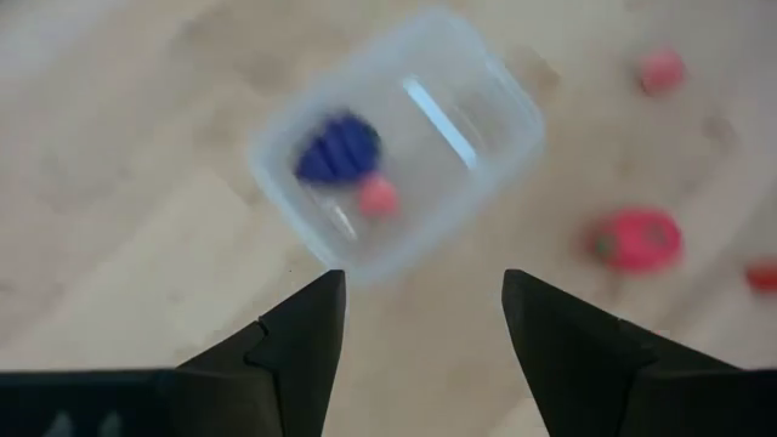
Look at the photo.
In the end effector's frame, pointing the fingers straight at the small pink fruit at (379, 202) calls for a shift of 1.9 cm to the left and 2.5 cm down.
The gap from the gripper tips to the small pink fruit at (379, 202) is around 16.9 cm.
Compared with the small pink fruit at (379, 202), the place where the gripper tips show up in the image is lower.
